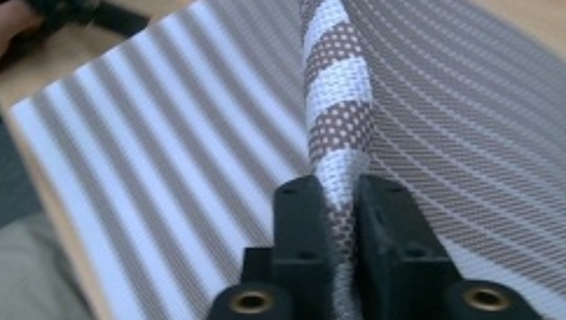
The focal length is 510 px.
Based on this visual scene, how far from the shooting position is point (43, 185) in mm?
343

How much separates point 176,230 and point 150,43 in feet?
0.47

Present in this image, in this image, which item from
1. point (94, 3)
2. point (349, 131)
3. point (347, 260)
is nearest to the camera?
point (347, 260)

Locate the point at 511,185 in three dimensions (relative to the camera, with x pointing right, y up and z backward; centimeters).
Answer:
(12.1, -1.4, -26.6)

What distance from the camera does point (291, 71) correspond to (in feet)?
1.15

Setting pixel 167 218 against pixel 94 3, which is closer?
pixel 167 218

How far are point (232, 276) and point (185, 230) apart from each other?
4.3 cm

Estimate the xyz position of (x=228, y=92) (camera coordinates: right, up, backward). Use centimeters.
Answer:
(-3.7, 4.6, -34.9)

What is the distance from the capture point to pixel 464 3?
0.36 metres

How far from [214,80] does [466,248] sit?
0.656 ft

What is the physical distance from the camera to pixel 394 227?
0.277 feet

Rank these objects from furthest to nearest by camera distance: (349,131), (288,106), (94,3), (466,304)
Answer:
(94,3)
(288,106)
(349,131)
(466,304)

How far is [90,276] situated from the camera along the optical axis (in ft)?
0.96

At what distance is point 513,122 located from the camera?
0.29m

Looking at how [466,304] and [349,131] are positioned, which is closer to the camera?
[466,304]

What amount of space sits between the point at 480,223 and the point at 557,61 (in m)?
0.13

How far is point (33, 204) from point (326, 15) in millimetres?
1205

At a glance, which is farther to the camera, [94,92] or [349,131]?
[94,92]

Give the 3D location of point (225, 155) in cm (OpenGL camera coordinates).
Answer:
(-3.6, 0.3, -32.2)

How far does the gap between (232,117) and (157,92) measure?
0.06 meters

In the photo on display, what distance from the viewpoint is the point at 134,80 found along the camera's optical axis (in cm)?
35.6

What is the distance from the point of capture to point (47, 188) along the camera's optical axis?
34.0cm

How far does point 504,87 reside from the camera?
305 millimetres
